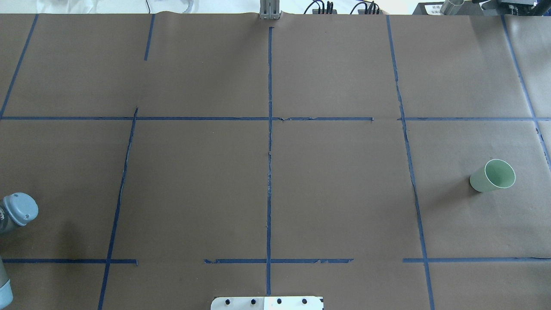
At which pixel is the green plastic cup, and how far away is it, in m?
(478, 181), 0.790 m
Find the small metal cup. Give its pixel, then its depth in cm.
(447, 8), 107.8 cm
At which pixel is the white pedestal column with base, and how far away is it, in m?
(244, 302), 0.710 m
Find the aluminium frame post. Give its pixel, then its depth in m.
(269, 9), 0.990 m
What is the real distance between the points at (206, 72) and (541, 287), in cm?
107.2
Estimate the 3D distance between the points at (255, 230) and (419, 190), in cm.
45.8
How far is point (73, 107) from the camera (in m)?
0.902
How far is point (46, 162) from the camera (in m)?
0.846
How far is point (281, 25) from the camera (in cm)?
102.4
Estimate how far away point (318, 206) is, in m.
0.805
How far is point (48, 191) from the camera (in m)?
0.815
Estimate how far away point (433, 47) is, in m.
0.989
